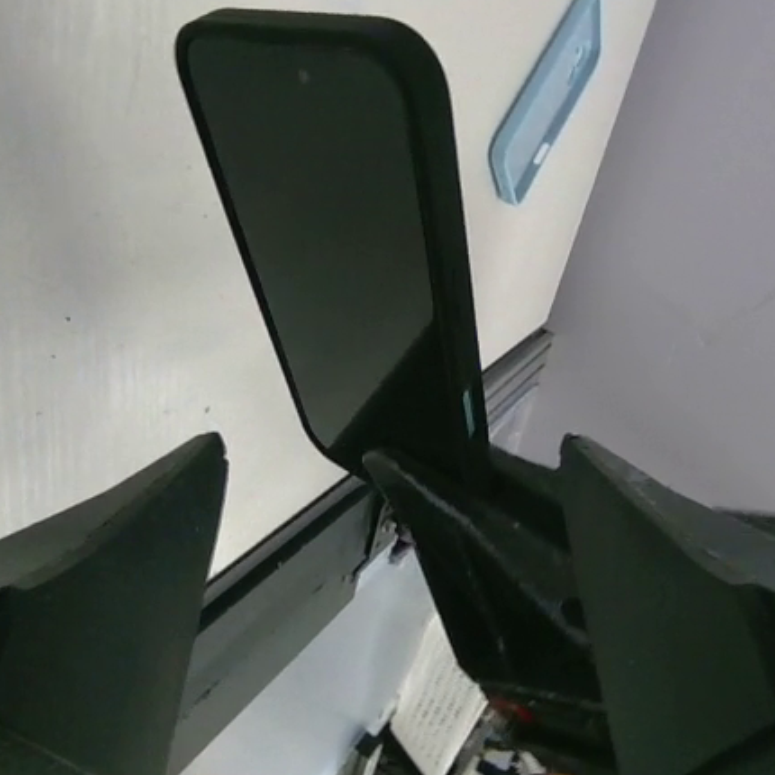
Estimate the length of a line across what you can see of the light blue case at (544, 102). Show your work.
Physical size ≈ 15.9 cm
Edges: (496, 189), (600, 2)
Size in the image = √((600 − 496)² + (189 − 2)²) = 214 px
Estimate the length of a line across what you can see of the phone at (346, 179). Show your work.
Physical size ≈ 12.3 cm
Edges: (291, 13), (444, 473)
Size in the image = √((444 − 291)² + (473 − 13)²) = 485 px
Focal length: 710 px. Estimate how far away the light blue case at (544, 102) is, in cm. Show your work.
Distance from the camera = focal length × physical size / size in the image = 710 × 15.9 / 214 = 52.8 cm
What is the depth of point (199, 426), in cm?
32.8
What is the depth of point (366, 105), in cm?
13.5
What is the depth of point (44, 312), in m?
0.228
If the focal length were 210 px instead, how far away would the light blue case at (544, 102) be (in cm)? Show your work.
Distance from the camera = focal length × physical size / size in the image = 210 × 15.9 / 214 = 15.6 cm
